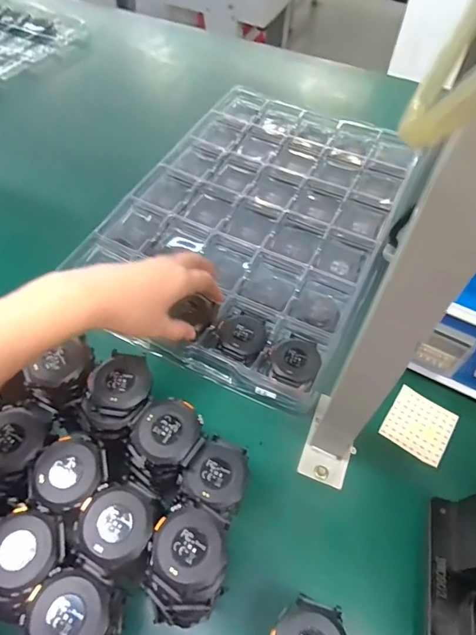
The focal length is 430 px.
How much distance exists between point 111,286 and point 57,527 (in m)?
0.16

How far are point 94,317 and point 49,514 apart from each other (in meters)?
0.13

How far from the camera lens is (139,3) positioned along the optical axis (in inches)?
87.46

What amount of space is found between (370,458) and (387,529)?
0.189ft

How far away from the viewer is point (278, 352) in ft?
1.38

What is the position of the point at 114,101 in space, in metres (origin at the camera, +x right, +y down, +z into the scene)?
(-0.268, -0.470, 0.932)

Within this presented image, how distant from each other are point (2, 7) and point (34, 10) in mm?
61

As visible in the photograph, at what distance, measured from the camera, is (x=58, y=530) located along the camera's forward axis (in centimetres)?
27.9

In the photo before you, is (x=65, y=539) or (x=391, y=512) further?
(x=391, y=512)

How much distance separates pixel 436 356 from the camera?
15.22 inches

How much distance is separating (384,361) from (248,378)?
0.19 m

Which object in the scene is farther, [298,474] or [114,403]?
[298,474]

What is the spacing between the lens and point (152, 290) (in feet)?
1.08

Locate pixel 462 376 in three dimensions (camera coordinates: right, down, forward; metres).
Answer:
(0.205, 0.054, 0.391)

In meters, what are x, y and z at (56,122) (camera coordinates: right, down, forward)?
(-0.364, -0.389, 0.856)

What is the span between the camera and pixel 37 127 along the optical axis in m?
0.83

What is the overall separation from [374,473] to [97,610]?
0.24 meters

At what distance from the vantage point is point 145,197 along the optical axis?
54.9 centimetres

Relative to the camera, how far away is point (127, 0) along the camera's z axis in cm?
218.4

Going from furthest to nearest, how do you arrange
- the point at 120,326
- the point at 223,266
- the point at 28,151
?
the point at 28,151, the point at 223,266, the point at 120,326

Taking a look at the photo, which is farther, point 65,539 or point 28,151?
point 28,151

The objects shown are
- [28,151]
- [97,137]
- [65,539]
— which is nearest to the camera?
[65,539]

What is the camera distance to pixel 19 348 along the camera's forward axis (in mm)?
265
